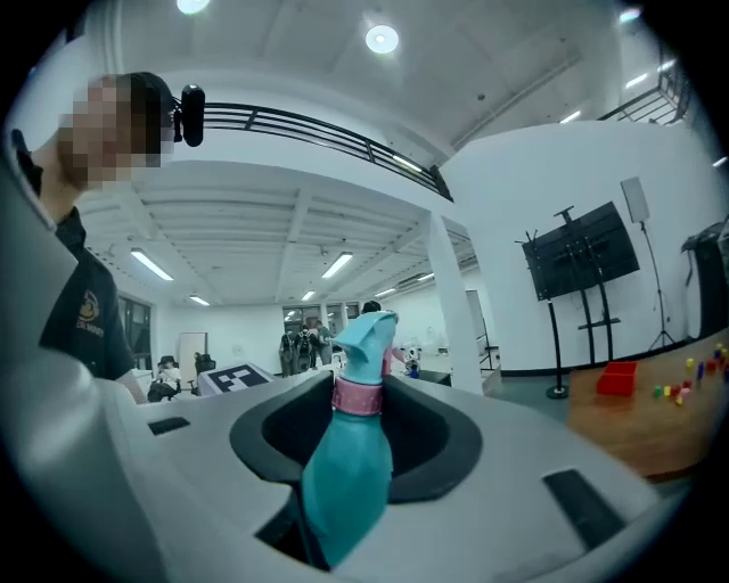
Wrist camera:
Question: Find out if the spot at pixel column 242, row 321 is farther than 8 m from the camera
Write 1 for yes and 0 for no.
Answer: 0

Question: How far from the camera would you say the spot at pixel column 458, row 374 is in m? Round it. Answer in a sentence.
Answer: The range from the camera to the spot at pixel column 458, row 374 is 1.6 m.

Question: The spot at pixel column 468, row 214 — depth in m? Round it. Answer in a sentence.
Answer: The z-distance from the camera to the spot at pixel column 468, row 214 is 2.1 m.

